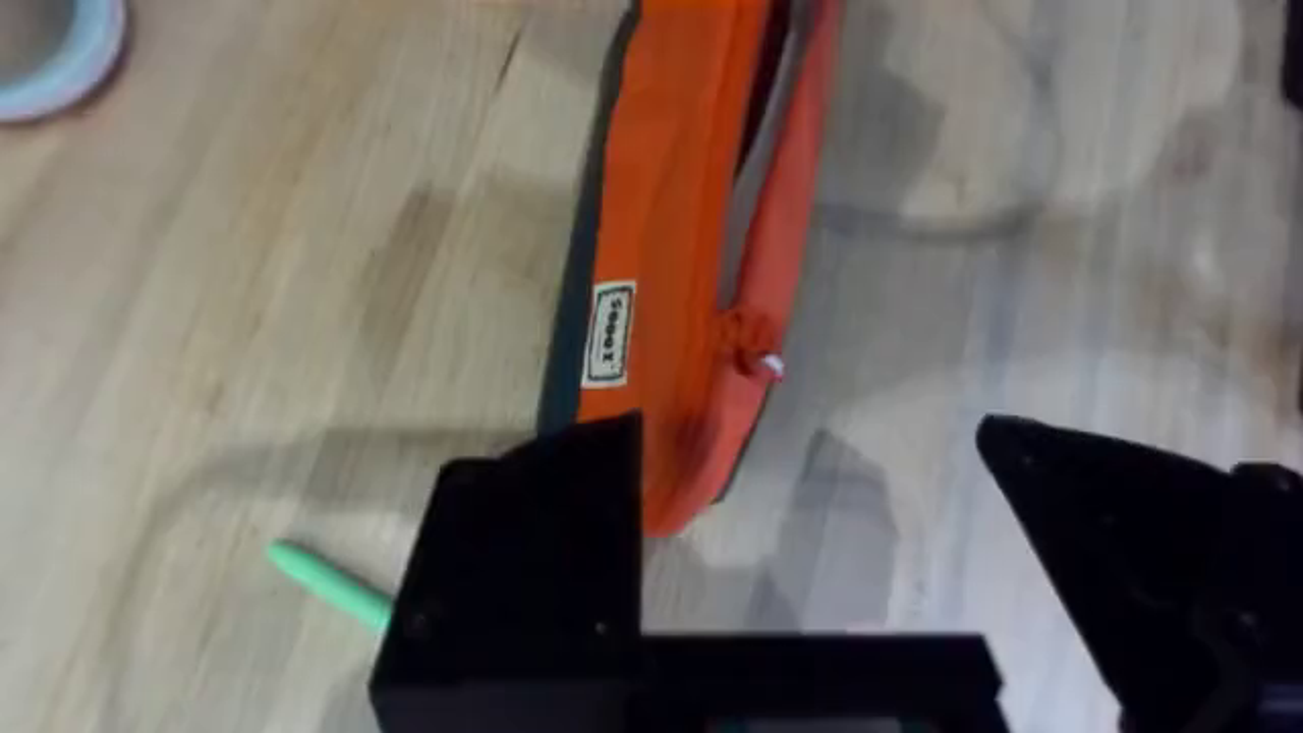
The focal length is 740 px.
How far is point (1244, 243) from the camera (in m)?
0.374
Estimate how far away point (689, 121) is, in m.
0.230
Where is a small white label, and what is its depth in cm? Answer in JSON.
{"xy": [613, 294], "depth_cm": 25.5}
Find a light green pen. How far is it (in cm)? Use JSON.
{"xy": [332, 583], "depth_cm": 26.1}
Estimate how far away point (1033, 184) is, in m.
0.353
